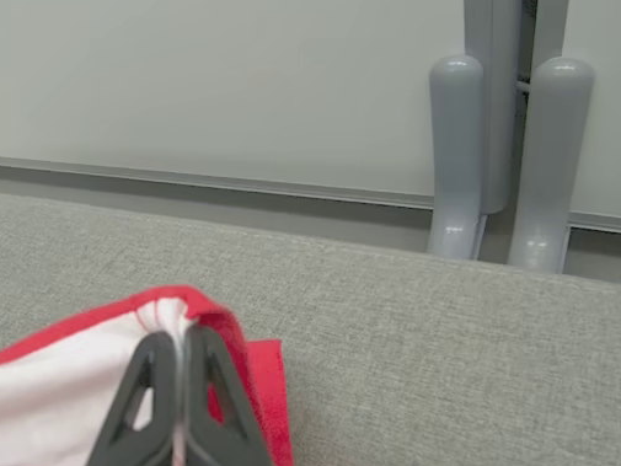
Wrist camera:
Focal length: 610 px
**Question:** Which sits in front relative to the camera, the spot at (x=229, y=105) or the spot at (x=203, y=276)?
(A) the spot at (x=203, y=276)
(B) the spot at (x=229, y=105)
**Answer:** A

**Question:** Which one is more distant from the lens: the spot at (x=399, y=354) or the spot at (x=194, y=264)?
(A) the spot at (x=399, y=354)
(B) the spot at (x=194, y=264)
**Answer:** B

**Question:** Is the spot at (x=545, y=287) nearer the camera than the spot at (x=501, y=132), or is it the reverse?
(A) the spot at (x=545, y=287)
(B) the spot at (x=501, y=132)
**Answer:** A

